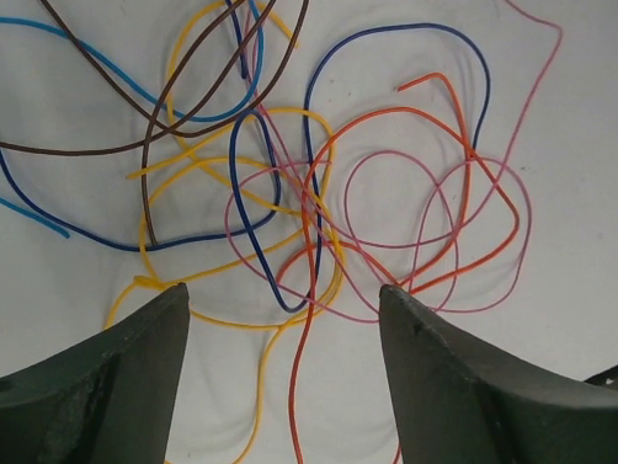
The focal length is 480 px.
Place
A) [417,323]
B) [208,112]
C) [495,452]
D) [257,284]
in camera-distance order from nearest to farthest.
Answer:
[495,452], [417,323], [208,112], [257,284]

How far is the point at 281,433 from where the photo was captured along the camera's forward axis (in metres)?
0.236

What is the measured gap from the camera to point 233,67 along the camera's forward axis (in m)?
0.196

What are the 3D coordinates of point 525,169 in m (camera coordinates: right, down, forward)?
(0.108, -0.031, 0.247)

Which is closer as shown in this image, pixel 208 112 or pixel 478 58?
pixel 208 112

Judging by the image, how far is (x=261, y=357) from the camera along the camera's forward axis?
22.4 centimetres

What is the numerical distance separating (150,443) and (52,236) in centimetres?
11.4

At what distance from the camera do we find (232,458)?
230 millimetres

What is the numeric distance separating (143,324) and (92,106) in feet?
0.365

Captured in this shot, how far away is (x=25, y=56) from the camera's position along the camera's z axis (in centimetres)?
17.3

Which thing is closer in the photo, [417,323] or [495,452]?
[495,452]

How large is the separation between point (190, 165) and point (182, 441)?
0.422 ft

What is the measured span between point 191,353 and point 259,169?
88 millimetres

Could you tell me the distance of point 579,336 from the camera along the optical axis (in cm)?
27.9

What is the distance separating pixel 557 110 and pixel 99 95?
214 mm

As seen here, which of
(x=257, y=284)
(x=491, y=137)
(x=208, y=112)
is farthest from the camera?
(x=491, y=137)

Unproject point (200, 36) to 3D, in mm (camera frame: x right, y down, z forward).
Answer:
(-43, -77, 189)

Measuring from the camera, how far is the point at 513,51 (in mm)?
232

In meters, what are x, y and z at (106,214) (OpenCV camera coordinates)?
(-0.083, -0.007, 0.192)

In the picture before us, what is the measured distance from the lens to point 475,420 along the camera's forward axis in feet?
0.247

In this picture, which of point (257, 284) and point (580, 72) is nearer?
point (257, 284)

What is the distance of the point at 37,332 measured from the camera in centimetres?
19.3

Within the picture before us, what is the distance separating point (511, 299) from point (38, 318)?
0.230 meters
